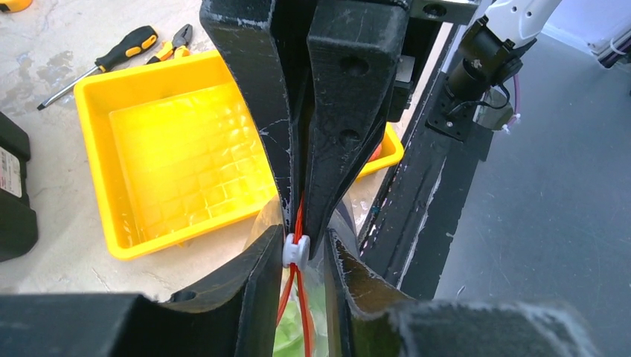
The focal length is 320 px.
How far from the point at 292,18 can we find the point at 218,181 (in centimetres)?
38.1

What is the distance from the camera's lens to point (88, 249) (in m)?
0.388

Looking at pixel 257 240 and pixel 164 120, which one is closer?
pixel 257 240

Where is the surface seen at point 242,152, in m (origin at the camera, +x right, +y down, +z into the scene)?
(-0.112, -0.040, 0.464)

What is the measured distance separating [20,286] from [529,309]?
1.651 feet

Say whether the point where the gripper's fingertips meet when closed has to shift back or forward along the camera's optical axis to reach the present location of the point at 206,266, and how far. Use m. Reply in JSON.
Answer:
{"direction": "forward", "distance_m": 0.253}

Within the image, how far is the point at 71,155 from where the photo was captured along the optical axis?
16.89 inches

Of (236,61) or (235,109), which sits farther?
(235,109)

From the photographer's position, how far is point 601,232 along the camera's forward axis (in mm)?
495

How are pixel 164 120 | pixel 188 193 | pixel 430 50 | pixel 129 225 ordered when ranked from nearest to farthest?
1. pixel 430 50
2. pixel 129 225
3. pixel 188 193
4. pixel 164 120

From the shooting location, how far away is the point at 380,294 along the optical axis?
0.074 m

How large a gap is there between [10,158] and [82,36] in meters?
0.237

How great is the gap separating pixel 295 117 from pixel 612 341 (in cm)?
57.1

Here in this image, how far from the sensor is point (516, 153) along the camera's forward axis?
530 millimetres

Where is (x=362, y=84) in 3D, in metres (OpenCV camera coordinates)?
(0.012, -0.026, 0.089)

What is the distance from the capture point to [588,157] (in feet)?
1.798

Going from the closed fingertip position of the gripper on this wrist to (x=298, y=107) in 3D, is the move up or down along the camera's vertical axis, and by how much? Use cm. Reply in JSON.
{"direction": "up", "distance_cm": 5.0}

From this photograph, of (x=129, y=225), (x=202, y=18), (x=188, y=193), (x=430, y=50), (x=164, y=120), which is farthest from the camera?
(x=164, y=120)

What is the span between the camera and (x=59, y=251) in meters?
0.382

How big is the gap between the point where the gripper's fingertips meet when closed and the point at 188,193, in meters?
0.328

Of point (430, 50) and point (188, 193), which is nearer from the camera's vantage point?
point (430, 50)

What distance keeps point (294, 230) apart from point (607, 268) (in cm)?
55.8

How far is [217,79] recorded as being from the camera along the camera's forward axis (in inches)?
19.24

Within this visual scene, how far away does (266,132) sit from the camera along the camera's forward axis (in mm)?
120

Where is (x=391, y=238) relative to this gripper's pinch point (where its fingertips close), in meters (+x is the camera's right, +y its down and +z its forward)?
(0.107, 0.057, 0.298)

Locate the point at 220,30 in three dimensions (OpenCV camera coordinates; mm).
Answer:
(-26, -40, 85)

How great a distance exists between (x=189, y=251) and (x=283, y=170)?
327 mm
